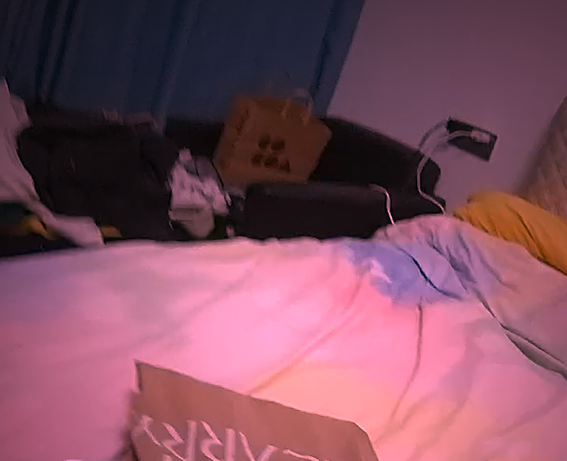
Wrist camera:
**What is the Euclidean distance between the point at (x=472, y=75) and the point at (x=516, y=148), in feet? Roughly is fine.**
1 ft

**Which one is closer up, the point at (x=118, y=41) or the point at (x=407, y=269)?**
the point at (x=407, y=269)

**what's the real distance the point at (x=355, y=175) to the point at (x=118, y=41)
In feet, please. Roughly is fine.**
3 ft

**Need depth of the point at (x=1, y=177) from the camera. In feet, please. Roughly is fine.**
4 ft

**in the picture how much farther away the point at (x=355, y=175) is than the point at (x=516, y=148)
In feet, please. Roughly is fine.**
1 ft

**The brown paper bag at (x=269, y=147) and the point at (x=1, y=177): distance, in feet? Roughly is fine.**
3 ft

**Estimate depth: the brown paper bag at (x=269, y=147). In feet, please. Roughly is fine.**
6 ft

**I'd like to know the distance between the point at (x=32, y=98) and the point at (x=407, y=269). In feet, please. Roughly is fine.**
4 ft

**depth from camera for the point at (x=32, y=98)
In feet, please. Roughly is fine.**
5 ft

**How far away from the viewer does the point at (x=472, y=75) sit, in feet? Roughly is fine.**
6 ft

